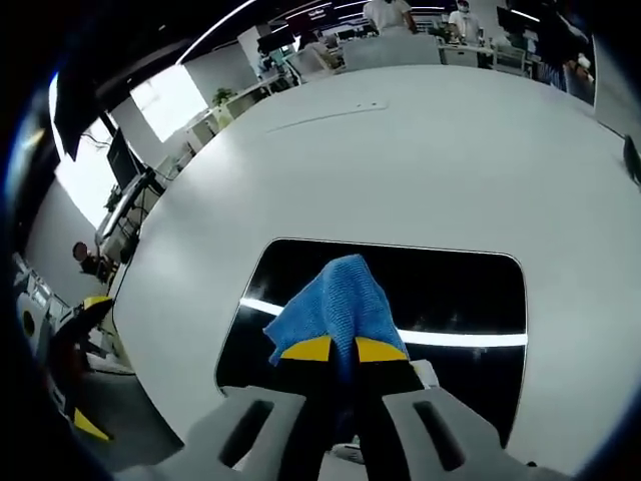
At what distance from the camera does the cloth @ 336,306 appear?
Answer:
4.4 in
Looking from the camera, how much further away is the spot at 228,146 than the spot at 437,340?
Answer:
16.7 in
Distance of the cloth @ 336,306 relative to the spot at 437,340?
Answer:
2.8 in
